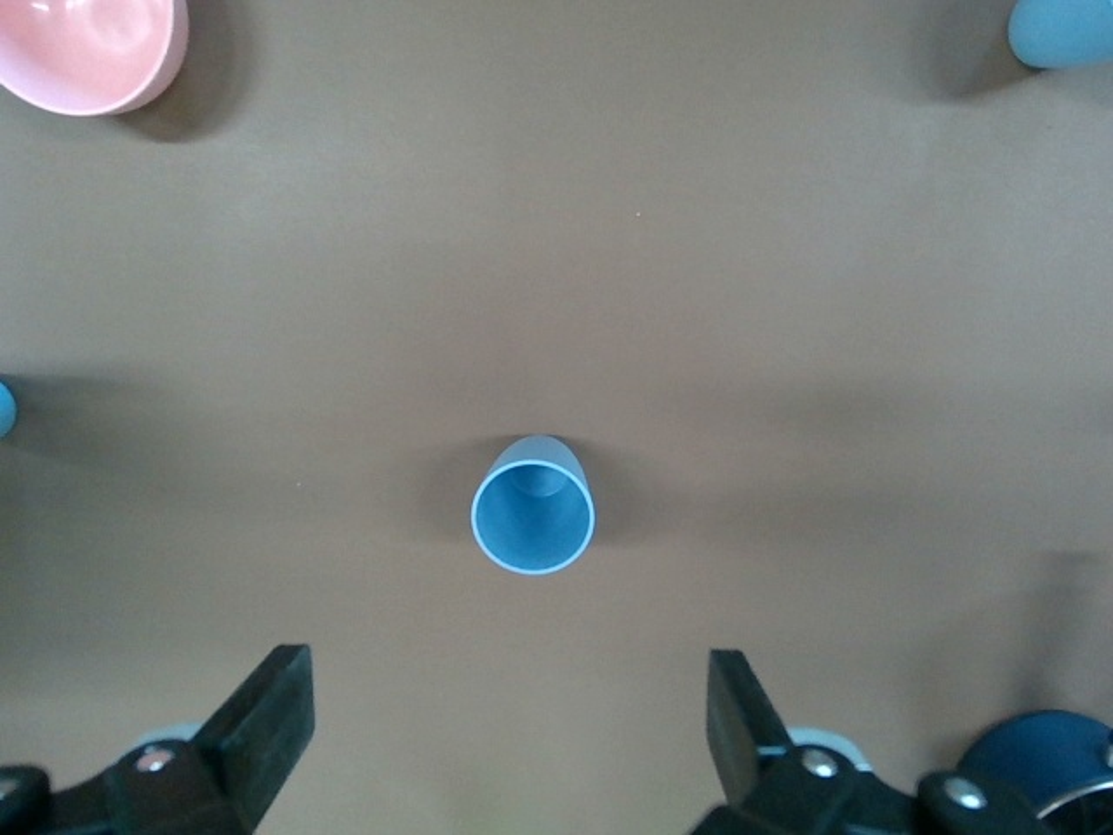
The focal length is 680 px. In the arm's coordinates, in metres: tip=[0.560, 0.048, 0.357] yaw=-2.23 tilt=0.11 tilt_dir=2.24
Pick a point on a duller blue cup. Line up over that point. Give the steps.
Duller blue cup: pixel (534, 505)
Spot straight below the gripper: (554, 394)
Offset right in the image ≈ -0.016 m
Offset up in the image ≈ -0.084 m
Image right, in the arm's axes = (cos(yaw), sin(yaw)) = (cos(-2.23), sin(-2.23)) = (-0.612, -0.790)
Image up, in the arm's axes = (-sin(yaw), cos(yaw)) = (0.790, -0.612)
Move = offset right × image right + offset up × image up = -0.016 × (-0.612, -0.790) + (-0.084) × (0.790, -0.612) = (-0.057, 0.064) m
Goal = tip + move = (0.560, 0.048) + (-0.057, 0.064) = (0.503, 0.112) m
Length of the move = √((-0.057)² + 0.064²) = 0.086 m
Lined up before moving (within 0.02 m)? 0.086 ≥ 0.02, so no
